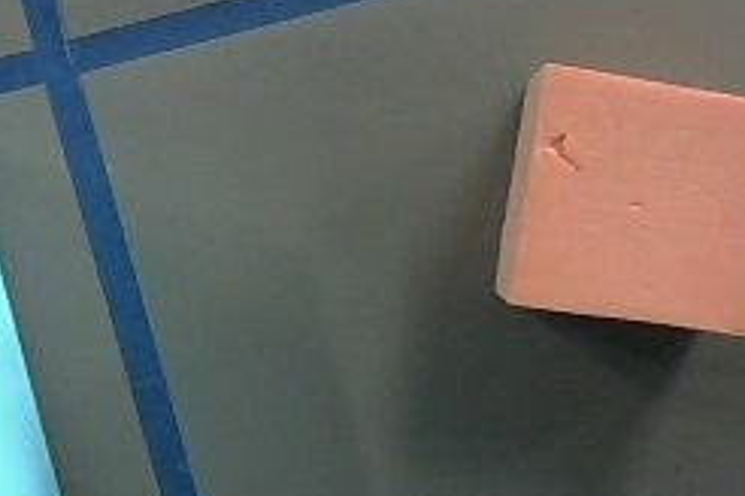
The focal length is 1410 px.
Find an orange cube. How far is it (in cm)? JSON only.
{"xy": [640, 186], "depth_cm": 34.9}
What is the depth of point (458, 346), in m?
0.403
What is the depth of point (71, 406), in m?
0.392
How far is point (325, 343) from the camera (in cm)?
39.9
